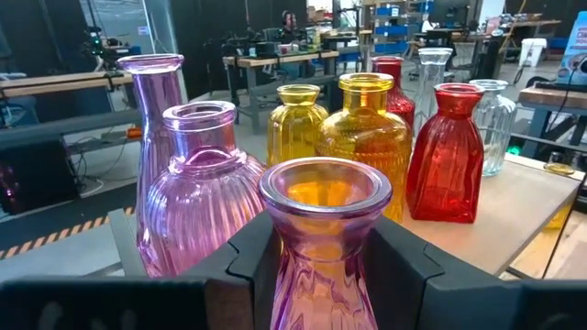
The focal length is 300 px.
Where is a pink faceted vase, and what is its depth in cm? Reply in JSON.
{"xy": [326, 193], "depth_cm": 10.1}
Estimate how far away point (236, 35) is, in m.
3.760
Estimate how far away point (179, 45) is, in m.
3.631
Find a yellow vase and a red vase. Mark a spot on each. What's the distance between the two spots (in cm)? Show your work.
Yellow vase: at (363, 134), depth ≈ 18.4 cm
Red vase: at (447, 159), depth ≈ 23.9 cm
Gap in the image plane ≈ 8.2 cm
Depth gap = 23.9 − 18.4 = 5.5 cm
Total distance = √(gap in the image plane² + depth gap²) = √(8.2² + 5.5²) = 9.9 cm
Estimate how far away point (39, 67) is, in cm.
292.0
